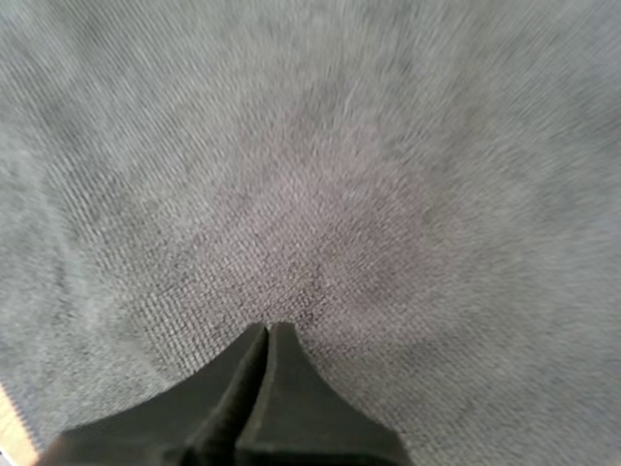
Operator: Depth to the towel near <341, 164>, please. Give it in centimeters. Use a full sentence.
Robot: The towel near <341, 164> has a depth from the camera of 12.9 cm.
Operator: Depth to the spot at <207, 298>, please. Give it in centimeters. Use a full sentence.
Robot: The spot at <207, 298> has a depth from the camera of 13.4 cm.
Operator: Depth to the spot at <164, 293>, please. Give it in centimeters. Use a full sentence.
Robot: The spot at <164, 293> has a depth from the camera of 13.6 cm.
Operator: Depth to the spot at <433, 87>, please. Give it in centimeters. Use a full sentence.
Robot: The spot at <433, 87> has a depth from the camera of 12.3 cm.
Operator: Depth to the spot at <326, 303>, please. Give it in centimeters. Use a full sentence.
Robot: The spot at <326, 303> has a depth from the camera of 12.7 cm.
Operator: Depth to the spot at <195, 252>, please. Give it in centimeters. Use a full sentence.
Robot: The spot at <195, 252> has a depth from the camera of 13.7 cm.
